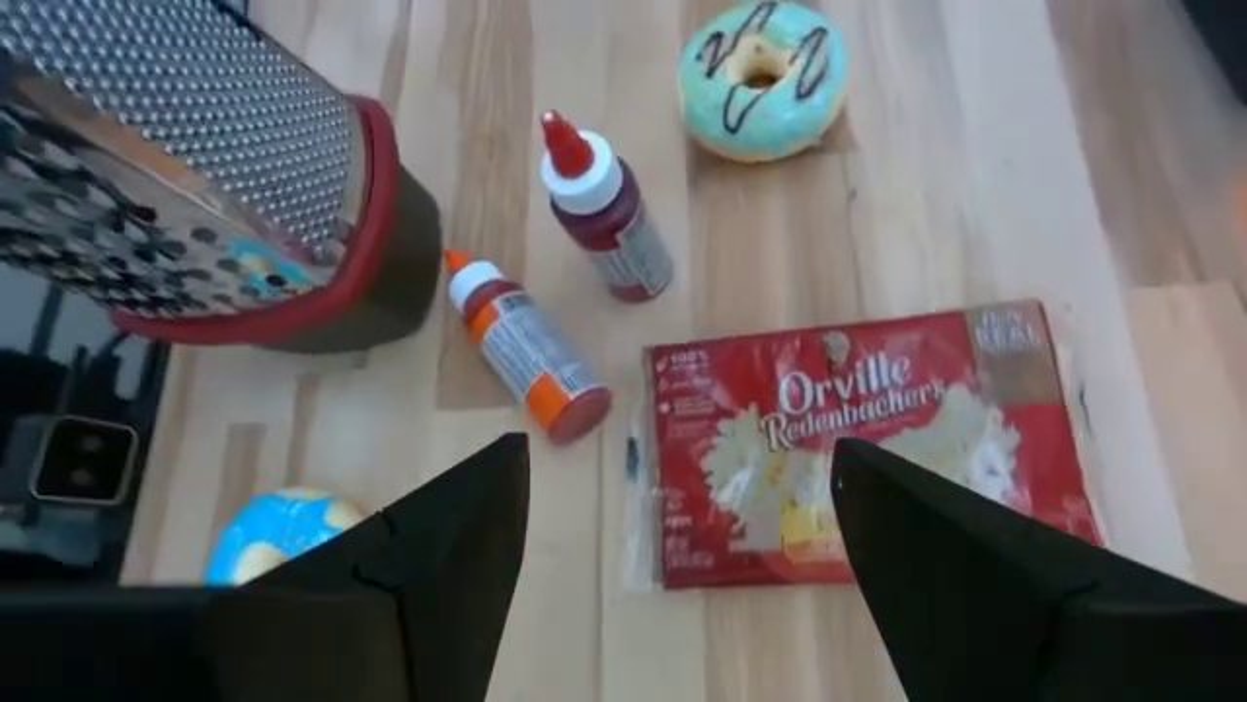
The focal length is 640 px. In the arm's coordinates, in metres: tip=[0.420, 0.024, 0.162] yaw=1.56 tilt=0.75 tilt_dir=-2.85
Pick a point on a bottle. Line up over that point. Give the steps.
Bottle: pixel (587, 174)
Spot straight below the gripper: (753, 530)
Error right in the picture: about -0.045 m
Error up in the picture: about 0.118 m
Picture right, in the arm's axes = (cos(yaw), sin(yaw)) = (cos(1.56), sin(1.56)) = (0.011, 1.000)
Picture up, in the arm's axes = (-sin(yaw), cos(yaw)) = (-1.000, 0.011)
Move = error right * picture right + error up * picture up = -0.045 * (0.011, 1.000) + 0.118 * (-1.000, 0.011) = (-0.118, -0.044) m
Target = tip + move = (0.420, 0.024) + (-0.118, -0.044) = (0.302, -0.020) m
Length of the move = sqrt((-0.118)^2 + (-0.044)^2) = 0.126 m
Lined up before the move (within 0.02 m)? 0.126 >= 0.02, so no
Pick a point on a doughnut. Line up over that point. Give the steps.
Doughnut: pixel (764, 61)
Spot straight below the gripper: (753, 530)
Error right in the picture: about 0.021 m
Error up in the picture: about 0.217 m
Picture right, in the arm's axes = (cos(yaw), sin(yaw)) = (cos(1.56), sin(1.56)) = (0.011, 1.000)
Picture up, in the arm's axes = (-sin(yaw), cos(yaw)) = (-1.000, 0.011)
Move = error right * picture right + error up * picture up = 0.021 * (0.011, 1.000) + 0.217 * (-1.000, 0.011) = (-0.217, 0.023) m
Target = tip + move = (0.420, 0.024) + (-0.217, 0.023) = (0.203, 0.047) m
Length of the move = sqrt((-0.217)^2 + 0.023^2) = 0.218 m
Lined up before the move (within 0.02 m)? 0.218 >= 0.02, so no
